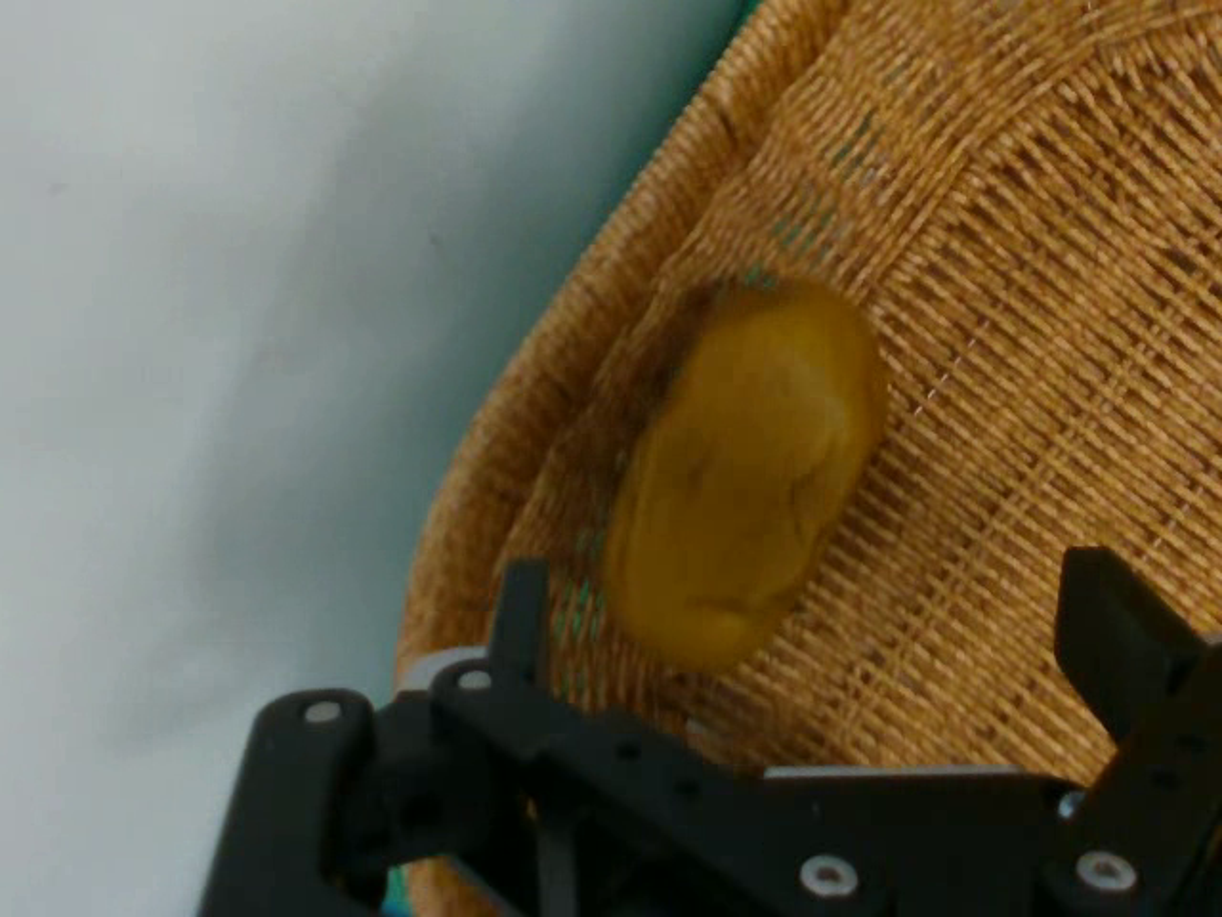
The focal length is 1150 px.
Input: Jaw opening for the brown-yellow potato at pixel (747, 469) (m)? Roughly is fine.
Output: 0.05 m
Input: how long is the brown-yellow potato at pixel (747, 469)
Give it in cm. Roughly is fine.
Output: 9 cm
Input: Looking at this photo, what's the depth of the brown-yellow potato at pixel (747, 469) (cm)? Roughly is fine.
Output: 25 cm
